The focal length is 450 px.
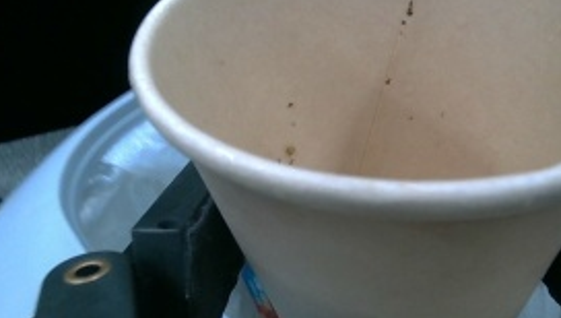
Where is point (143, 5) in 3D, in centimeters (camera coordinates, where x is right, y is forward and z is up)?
(-38.0, 129.9, 43.3)

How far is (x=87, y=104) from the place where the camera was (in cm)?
144.6

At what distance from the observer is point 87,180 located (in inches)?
6.81

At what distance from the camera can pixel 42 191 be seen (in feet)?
0.517

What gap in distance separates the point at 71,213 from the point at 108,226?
0.98 inches

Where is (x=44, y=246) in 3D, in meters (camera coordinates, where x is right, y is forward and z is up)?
(-0.068, 0.141, -0.025)

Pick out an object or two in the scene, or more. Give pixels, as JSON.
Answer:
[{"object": "cup", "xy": [411, 149]}]

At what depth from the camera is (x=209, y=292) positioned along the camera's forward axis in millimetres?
80

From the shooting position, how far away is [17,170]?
4.647 ft

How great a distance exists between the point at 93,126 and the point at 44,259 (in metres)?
0.058

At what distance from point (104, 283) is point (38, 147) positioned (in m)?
1.585

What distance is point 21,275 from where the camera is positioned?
13.7 cm

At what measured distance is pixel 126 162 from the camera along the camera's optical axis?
0.614 ft

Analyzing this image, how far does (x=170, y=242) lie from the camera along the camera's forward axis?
0.072m
